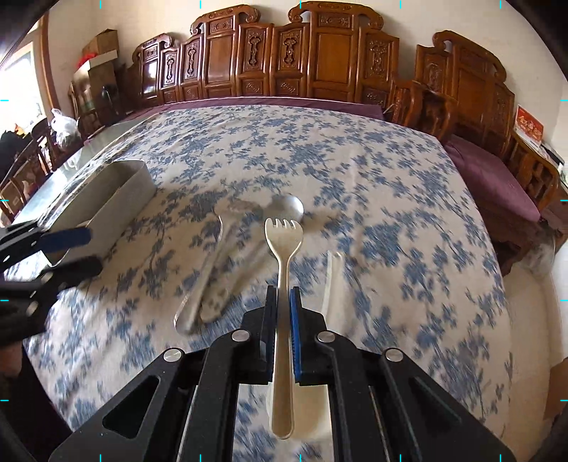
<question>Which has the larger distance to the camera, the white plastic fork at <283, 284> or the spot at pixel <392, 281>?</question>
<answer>The spot at pixel <392, 281></answer>
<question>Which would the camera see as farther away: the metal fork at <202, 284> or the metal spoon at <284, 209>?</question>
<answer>The metal spoon</answer>
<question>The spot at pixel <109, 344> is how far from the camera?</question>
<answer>151mm</answer>
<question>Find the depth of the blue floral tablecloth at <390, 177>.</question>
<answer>313mm</answer>
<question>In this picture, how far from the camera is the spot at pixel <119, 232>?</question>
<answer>242mm</answer>
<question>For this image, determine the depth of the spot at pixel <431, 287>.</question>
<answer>189mm</answer>
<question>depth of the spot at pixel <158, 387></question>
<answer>47mm</answer>
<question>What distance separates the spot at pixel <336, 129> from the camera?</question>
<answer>434mm</answer>
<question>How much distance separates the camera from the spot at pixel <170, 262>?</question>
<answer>218mm</answer>
